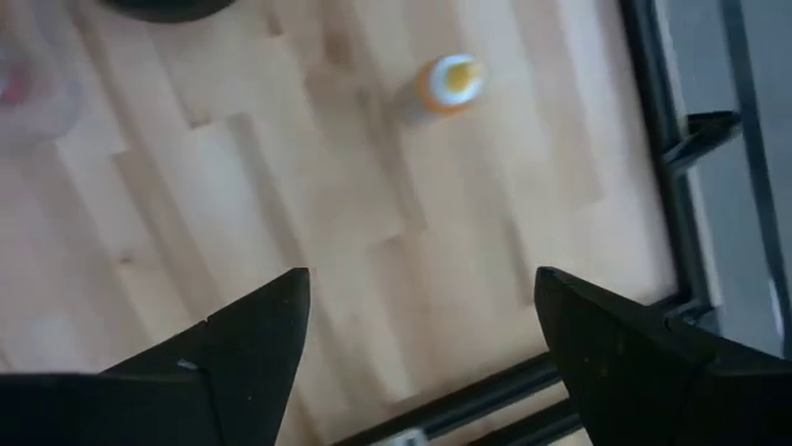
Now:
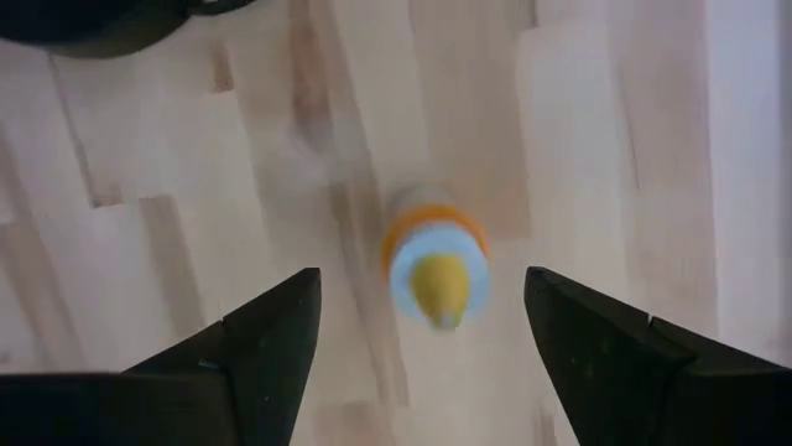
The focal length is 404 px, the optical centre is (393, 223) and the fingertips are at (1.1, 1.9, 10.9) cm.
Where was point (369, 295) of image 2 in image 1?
[390, 154]
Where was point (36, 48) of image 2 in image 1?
[138, 20]
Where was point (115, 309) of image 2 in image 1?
[216, 206]
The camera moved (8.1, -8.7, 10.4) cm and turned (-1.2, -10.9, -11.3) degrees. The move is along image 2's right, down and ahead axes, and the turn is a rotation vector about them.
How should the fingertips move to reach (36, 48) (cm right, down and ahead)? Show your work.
Same point in image 1: (138, 20)
Lens distortion: small
With the camera's turn undone = (138, 20) rotated by (1.2, 10.9, 11.3) degrees = (273, -9)
Parallax in x = 273 − 36 = 237 px
Pixels from centre = 273 − 393 = -120 px
Depth = (focal length × move right − pixels from centre × move ahead) / parallax = (404 × 8.1 − (-120) × 10.4) / 237 = (3272.4 − (-1248)) / 237 = 4520.4 / 237 = 19.1 cm
Right of the camera ≈ -17.1 cm
Down from the camera ≈ -8.4 cm
From the fingertips = (right, down, depth) − fingertips = (-17.1, -8.4, 19.1) − (1.1, 1.9, 10.9) = (-18.2, -10.3, 8.2) cm
Between the fingers? no
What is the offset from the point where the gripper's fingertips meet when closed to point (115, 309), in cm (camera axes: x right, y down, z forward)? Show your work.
Same point in image 1: (216, 206)
Lens distortion: small
With the camera's turn undone = (216, 206) rotated by (1.2, 10.9, 11.3) degrees = (308, 174)
Parallax in x = 308 − 115 = 193 px
Pixels from centre = 308 − 393 = -85 px
Depth = (focal length × move right − pixels from centre × move ahead) / parallax = (404 × 8.1 − (-85) × 10.4) / 193 = (3272.4 − (-884)) / 193 = 4156.4 / 193 = 21.5 cm
Right of the camera ≈ -15.0 cm
Down from the camera ≈ 4.6 cm
From the fingertips = (right, down, depth) − fingertips = (-15.0, 4.6, 21.5) − (1.1, 1.9, 10.9) = (-16.1, 2.7, 10.6) cm
Between the fingers? no
